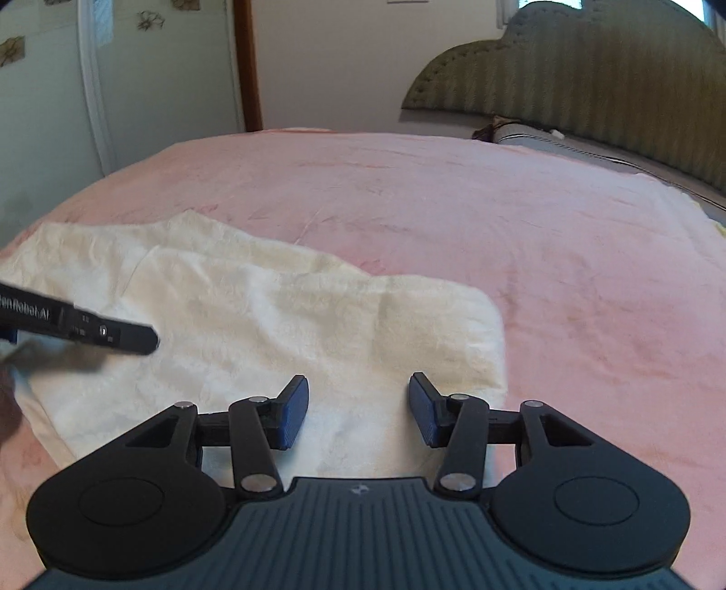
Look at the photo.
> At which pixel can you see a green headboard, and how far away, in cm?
[590, 67], 85.3 centimeters
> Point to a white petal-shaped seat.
Not visible
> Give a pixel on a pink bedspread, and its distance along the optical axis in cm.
[499, 218], 28.1 centimeters
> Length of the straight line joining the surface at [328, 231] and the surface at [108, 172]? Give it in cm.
About 114.0 centimeters
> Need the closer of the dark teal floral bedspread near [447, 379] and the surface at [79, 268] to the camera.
Dark teal floral bedspread not found
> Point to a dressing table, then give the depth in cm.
Not in frame
